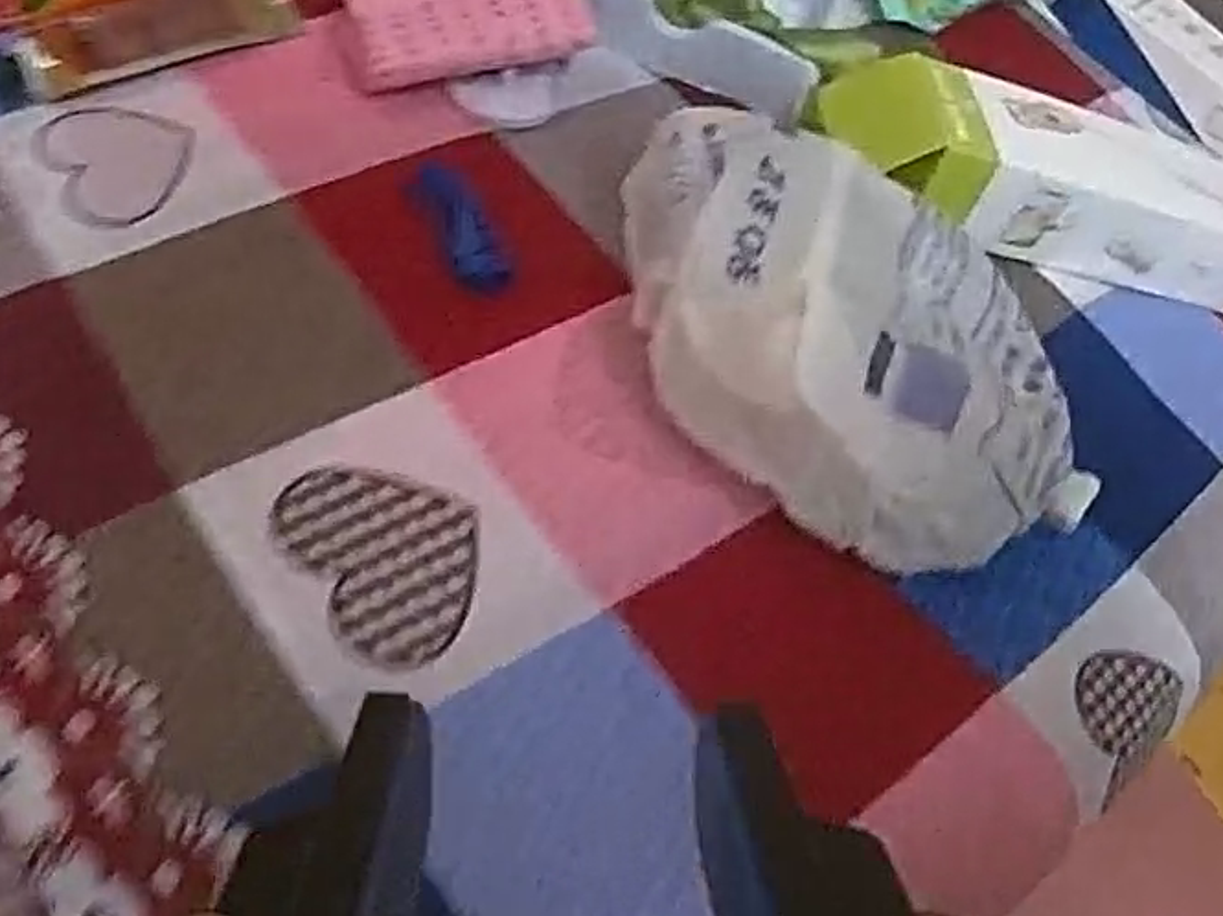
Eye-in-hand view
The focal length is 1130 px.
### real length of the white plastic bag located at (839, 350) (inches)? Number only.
6.0

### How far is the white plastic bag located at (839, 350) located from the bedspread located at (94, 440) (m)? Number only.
0.187

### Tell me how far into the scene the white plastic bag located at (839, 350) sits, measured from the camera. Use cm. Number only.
26.8

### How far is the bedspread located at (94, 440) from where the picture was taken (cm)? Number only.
27.1

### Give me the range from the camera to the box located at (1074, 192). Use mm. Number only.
353

